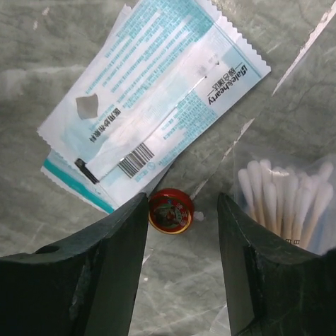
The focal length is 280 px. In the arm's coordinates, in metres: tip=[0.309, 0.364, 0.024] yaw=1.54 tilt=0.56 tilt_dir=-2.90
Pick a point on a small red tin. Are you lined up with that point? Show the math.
Small red tin: pixel (170, 211)
Where the gripper would land: (182, 199)
Gap right in the picture ≈ -0.006 m
Gap up in the picture ≈ -0.006 m
Picture right, in the arm's axes = (cos(yaw), sin(yaw)) = (cos(1.54), sin(1.54)) = (0.031, 1.000)
Picture up, in the arm's axes = (-sin(yaw), cos(yaw)) = (-1.000, 0.031)
Move = gap right × picture right + gap up × picture up = -0.006 × (0.031, 1.000) + (-0.006) × (-1.000, 0.031) = (0.006, -0.006) m
Target = tip + move = (0.309, 0.364) + (0.006, -0.006) = (0.315, 0.358) m
Distance to move = √(0.006² + (-0.006)²) = 0.008 m
Lined up (within 0.02 m)? 0.008 < 0.02, so yes
